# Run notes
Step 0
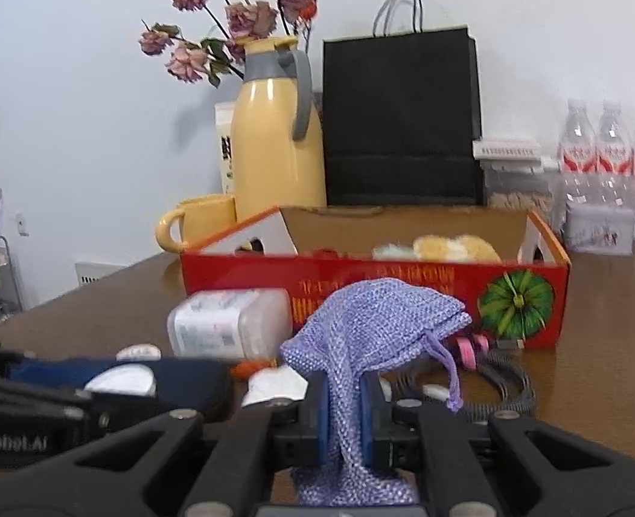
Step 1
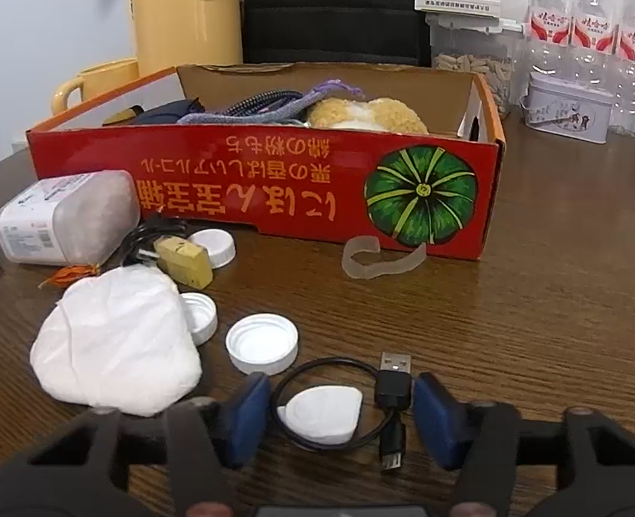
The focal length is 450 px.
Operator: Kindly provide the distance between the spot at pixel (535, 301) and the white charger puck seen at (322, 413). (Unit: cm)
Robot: 13.4
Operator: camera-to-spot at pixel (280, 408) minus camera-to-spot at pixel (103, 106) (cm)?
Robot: -20.5
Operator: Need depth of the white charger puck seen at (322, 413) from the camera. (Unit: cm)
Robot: 14.8
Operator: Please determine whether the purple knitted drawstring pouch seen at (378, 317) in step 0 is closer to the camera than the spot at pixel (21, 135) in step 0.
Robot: Yep.
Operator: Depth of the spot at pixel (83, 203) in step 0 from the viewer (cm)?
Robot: 125.9
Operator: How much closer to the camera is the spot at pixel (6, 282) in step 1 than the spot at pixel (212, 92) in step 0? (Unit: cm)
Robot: 70.5
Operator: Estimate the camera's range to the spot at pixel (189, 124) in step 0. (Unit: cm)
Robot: 99.7
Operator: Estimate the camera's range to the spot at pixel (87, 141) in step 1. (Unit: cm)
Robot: 26.6
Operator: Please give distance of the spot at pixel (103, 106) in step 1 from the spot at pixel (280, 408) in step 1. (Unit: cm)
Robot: 33.4
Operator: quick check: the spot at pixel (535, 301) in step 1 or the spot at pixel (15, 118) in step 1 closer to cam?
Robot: spot at pixel (535, 301) in step 1
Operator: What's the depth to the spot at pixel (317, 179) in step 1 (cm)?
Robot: 24.0
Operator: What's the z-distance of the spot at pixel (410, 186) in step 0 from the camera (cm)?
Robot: 68.8
